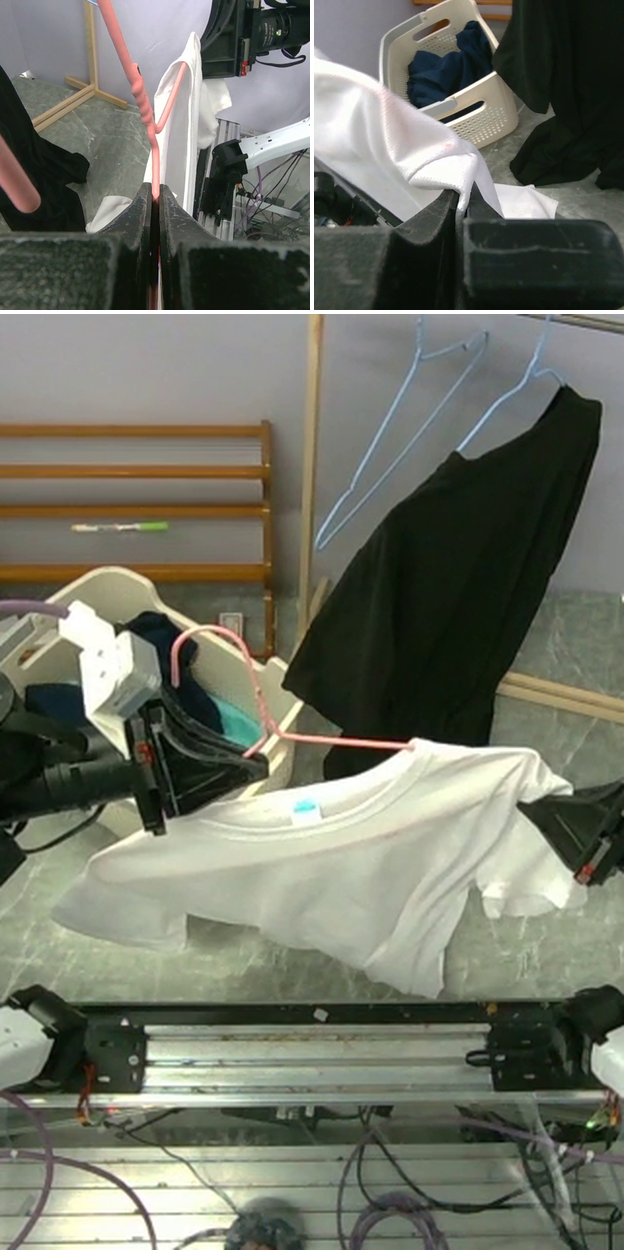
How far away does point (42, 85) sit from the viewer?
90.3 centimetres

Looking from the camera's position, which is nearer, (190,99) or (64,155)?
(190,99)

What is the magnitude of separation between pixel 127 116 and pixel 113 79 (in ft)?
0.462

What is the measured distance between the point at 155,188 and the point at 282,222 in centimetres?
123.5

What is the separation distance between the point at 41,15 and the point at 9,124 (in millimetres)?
422

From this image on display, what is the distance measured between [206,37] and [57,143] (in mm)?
534

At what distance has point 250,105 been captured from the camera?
0.820 metres

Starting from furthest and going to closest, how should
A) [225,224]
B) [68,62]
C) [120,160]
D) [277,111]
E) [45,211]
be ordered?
[68,62] → [277,111] → [120,160] → [225,224] → [45,211]

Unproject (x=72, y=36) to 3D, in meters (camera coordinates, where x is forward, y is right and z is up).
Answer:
(0.810, -0.265, 0.379)

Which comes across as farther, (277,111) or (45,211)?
(277,111)

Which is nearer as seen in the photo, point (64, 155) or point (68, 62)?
point (64, 155)

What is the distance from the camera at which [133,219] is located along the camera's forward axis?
0.088m

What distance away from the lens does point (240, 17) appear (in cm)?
31.7

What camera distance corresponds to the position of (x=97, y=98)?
0.886 metres

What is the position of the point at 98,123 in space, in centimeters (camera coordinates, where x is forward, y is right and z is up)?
(80.4, -17.7, 9.9)

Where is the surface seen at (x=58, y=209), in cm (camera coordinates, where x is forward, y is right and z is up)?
(56.7, -21.6, -12.2)

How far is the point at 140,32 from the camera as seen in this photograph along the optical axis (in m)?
0.738

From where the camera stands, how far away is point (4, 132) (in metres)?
0.379

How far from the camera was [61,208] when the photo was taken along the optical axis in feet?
1.876

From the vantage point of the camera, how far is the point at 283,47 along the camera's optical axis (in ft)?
1.218

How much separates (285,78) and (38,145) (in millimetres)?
713

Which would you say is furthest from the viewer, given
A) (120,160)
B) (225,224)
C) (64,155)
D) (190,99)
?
(120,160)

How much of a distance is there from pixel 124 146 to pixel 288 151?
0.434m
